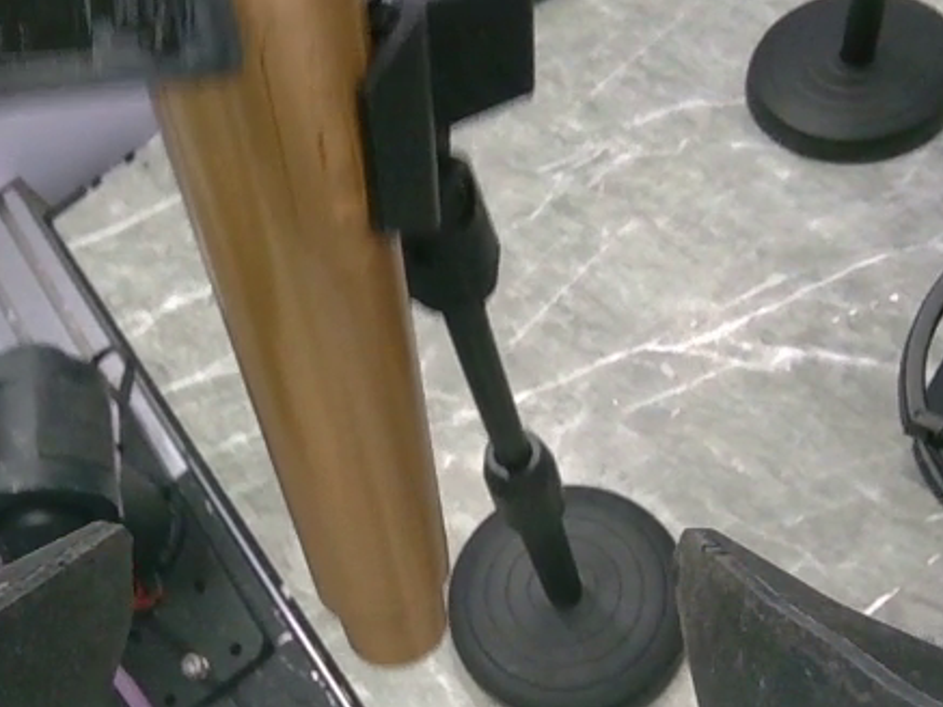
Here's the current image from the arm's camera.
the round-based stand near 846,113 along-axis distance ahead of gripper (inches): 14.0
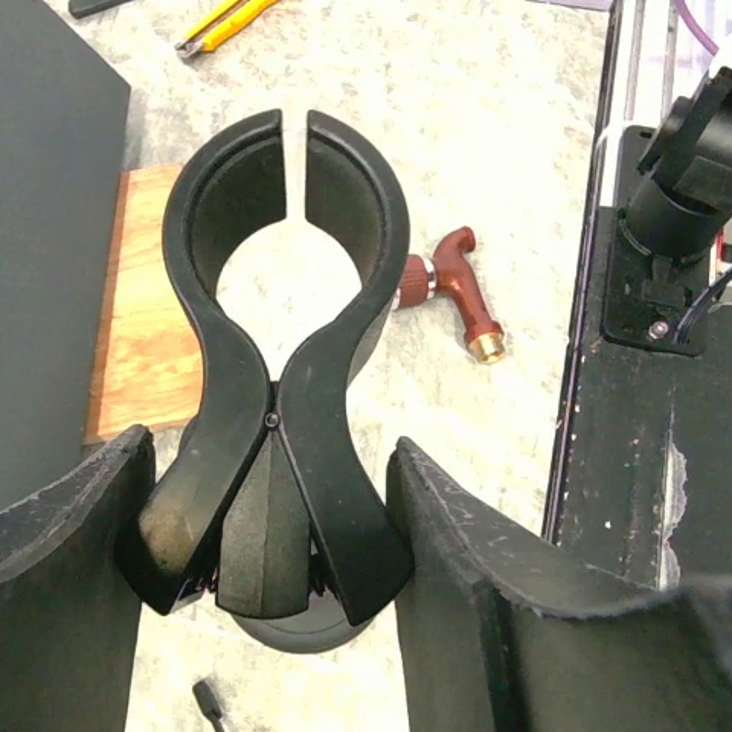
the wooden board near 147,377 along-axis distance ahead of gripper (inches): 7.9
